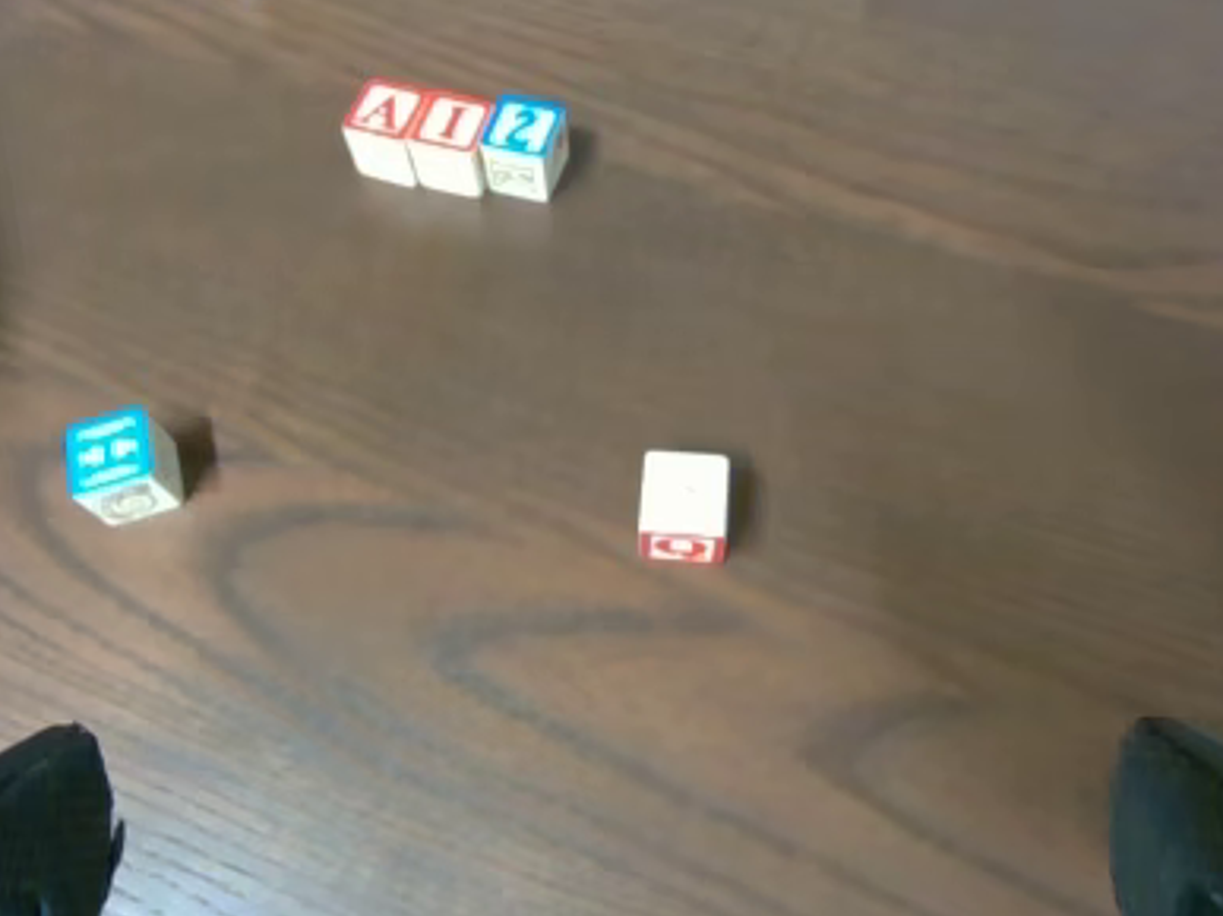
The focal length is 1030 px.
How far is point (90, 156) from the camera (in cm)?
48.2
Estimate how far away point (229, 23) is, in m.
0.517
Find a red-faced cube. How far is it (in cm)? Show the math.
Position in the image: (684, 491)
Opposite edges: (680, 559), (687, 452)
Size in the image = √((687 - 680)² + (559 - 452)²) = 107 px
Real size ≈ 3.8 cm
Distance = focal length × real size / size in the image = 1030 × 3.8 / 107 = 36.6 cm
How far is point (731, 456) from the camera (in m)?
0.395
